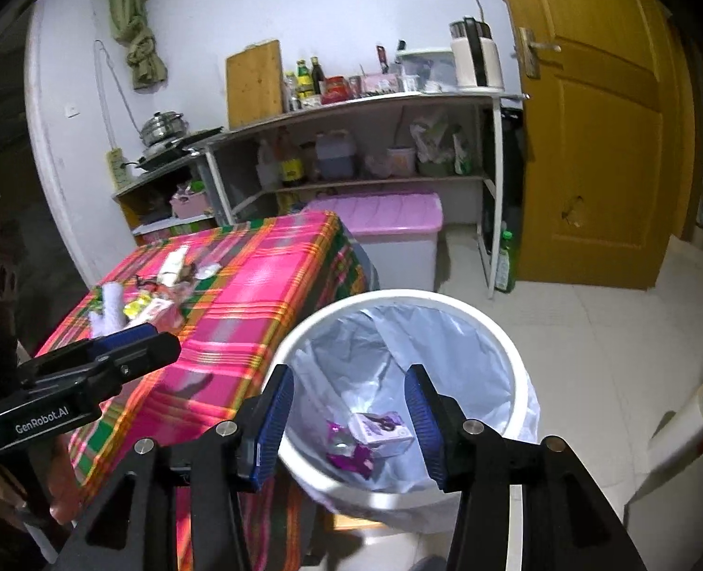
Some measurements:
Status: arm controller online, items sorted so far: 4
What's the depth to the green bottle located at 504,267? 0.941 m
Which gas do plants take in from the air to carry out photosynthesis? Plants take in carbon dioxide for photosynthesis.
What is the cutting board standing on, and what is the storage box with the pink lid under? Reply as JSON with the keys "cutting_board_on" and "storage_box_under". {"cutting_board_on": "top shelf", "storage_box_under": "lower shelf"}
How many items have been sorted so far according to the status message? 4 items
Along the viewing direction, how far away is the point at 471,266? 1.180 m
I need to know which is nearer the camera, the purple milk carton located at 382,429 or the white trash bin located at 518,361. The white trash bin
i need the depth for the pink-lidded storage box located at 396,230 0.858 m
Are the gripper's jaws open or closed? They are open.
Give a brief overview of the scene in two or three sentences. A black gripper with blue pads is held above a round lined bin with a little rubbish in it. Beside it is a table with a bright plaid cloth and some clutter on top. Behind are shelves of kitchen items, a lidded storage box and a brown door.
